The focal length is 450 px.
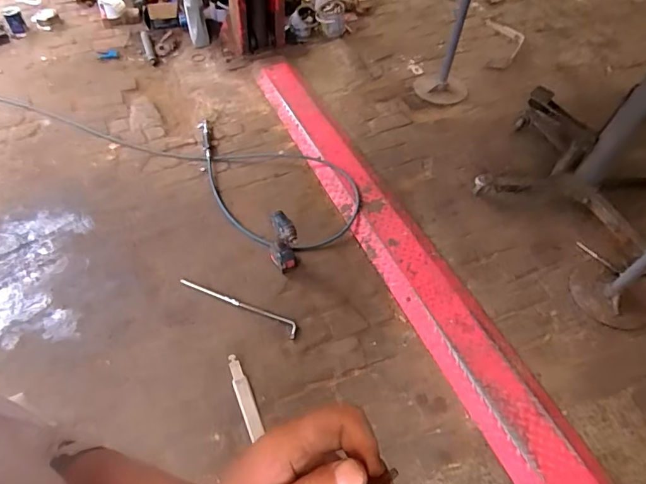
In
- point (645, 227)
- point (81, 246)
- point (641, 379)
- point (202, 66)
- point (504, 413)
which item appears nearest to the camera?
point (504, 413)

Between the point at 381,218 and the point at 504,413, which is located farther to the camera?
the point at 381,218

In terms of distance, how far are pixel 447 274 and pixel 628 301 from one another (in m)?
0.658

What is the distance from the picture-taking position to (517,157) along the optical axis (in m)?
2.196

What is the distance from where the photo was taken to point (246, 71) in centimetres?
259.7

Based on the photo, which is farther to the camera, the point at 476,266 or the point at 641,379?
the point at 476,266

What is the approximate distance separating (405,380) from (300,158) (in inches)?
44.36

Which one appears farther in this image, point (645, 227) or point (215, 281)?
point (645, 227)

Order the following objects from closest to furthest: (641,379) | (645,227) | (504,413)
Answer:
(504,413) < (641,379) < (645,227)

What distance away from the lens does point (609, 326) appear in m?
1.731

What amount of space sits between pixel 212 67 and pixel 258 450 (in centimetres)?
276.4

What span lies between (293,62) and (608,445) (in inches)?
91.38

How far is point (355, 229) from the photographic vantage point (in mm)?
1931

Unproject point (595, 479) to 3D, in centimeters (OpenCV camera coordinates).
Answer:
(77.2, 67.8, 136.2)

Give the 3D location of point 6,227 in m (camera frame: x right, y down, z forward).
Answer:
(-1.316, -0.062, 1.777)

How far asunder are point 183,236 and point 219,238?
0.155 m

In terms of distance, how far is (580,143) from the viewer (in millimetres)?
2046

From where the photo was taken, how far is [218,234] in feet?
6.155

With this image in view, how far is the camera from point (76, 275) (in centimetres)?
172.2

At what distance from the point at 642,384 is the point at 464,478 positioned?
2.316 feet

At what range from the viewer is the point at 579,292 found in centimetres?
179.9

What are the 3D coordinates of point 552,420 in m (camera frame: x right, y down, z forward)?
(0.708, 0.553, 1.472)

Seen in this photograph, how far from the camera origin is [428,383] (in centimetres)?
155.4
